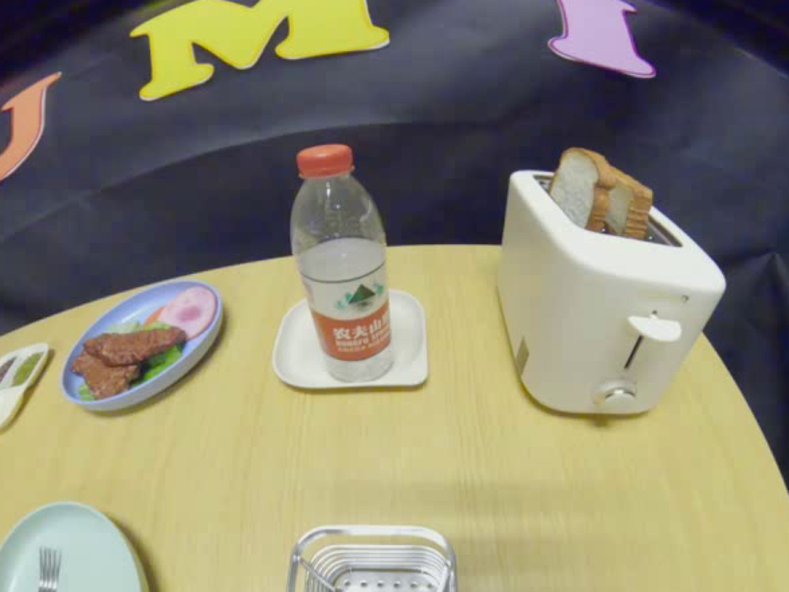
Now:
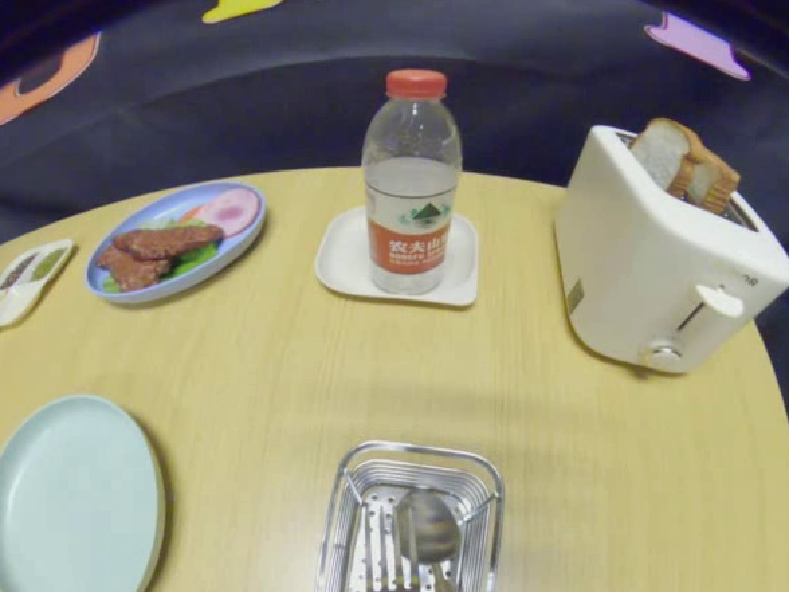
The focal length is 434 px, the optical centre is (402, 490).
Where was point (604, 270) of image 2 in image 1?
[543, 322]
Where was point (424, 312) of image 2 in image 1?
[381, 396]
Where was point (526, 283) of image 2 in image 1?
[475, 352]
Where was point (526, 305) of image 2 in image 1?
[477, 374]
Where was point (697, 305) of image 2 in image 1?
[636, 338]
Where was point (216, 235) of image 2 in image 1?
[179, 337]
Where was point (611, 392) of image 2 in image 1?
[573, 446]
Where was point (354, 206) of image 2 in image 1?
[301, 296]
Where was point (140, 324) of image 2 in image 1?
[115, 431]
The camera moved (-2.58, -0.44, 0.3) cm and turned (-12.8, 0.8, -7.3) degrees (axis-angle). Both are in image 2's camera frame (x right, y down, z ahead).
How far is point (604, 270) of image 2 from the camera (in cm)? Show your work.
Same point in image 1: (543, 322)
Lens distortion: too large to triangulate
Depth by eye ~ 23.4 cm
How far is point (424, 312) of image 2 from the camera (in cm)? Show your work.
Same point in image 1: (381, 396)
Lens distortion: too large to triangulate
Depth by eye ~ 32.7 cm
